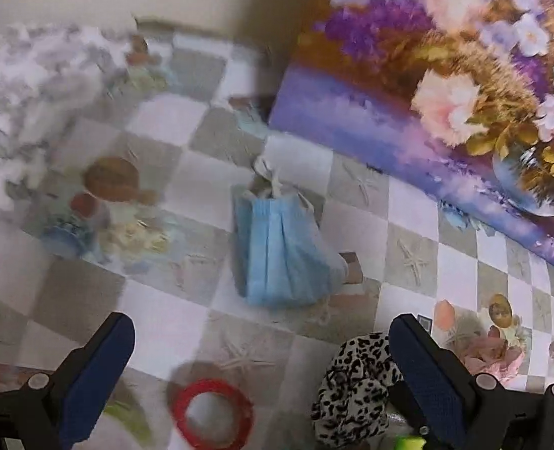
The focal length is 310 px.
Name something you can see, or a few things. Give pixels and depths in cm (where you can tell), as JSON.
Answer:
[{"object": "red ring", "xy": [212, 417]}, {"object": "mask", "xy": [281, 254], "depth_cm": 22.2}, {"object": "flower painting", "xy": [487, 58], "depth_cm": 19.6}, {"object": "leopard cloth", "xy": [354, 386], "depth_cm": 18.1}]

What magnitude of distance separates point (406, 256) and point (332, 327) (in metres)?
0.10

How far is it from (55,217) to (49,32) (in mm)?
315

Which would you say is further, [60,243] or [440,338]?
[440,338]

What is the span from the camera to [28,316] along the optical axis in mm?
174

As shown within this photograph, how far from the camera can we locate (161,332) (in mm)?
202

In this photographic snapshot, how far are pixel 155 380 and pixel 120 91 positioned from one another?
0.28m

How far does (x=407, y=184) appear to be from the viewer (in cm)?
31.5

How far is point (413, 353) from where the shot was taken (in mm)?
91

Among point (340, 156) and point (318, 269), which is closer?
point (318, 269)

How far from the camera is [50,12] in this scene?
28.5 cm

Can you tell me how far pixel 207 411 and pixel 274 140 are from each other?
24.3 cm

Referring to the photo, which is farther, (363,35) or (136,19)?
(136,19)

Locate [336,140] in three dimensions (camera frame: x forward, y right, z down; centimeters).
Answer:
(29.4, 5.9, -8.3)

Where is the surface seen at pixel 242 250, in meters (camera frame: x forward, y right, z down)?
(0.230, -0.026, 0.019)

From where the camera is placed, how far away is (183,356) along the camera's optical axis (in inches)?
7.86

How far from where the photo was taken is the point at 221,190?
0.842 feet

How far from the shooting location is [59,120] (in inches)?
9.54
